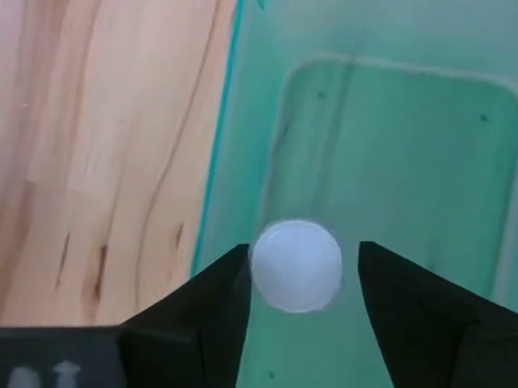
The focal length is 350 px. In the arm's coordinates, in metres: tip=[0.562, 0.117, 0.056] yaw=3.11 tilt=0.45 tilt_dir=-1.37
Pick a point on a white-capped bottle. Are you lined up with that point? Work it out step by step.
White-capped bottle: at (296, 265)
Where the gripper would land: (303, 258)
Error right in the image ~ -0.002 m
Error up in the image ~ -0.001 m
Image right, in the arm's axes = (cos(yaw), sin(yaw)) = (cos(3.11), sin(3.11)) = (-1.000, 0.032)
Image up, in the arm's axes = (-sin(yaw), cos(yaw)) = (-0.032, -1.000)
Move = error right * image right + error up * image up = -0.002 * (-1.000, 0.032) + (-0.001) * (-0.032, -1.000) = (0.002, 0.001) m
Goal = tip + move = (0.562, 0.117) + (0.002, 0.001) = (0.564, 0.118) m
Length of the move = sqrt(0.002**2 + 0.001**2) = 0.002 m
Lined up (within 0.02 m)? 0.002 < 0.02, so yes
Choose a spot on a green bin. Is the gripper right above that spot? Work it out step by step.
Green bin: at (409, 140)
Where the gripper would land: (303, 258)
Error right in the image ~ 0.047 m
Error up in the image ~ 0.049 m
Image right, in the arm's axes = (cos(yaw), sin(yaw)) = (cos(3.11), sin(3.11)) = (-1.000, 0.032)
Image up, in the arm's axes = (-sin(yaw), cos(yaw)) = (-0.032, -1.000)
Move = error right * image right + error up * image up = 0.047 * (-1.000, 0.032) + 0.049 * (-0.032, -1.000) = (-0.049, -0.047) m
Goal = tip + move = (0.562, 0.117) + (-0.049, -0.047) = (0.513, 0.070) m
Length of the move = sqrt((-0.049)**2 + (-0.047)**2) = 0.068 m
Lined up (within 0.02 m)? 0.068 >= 0.02, so no
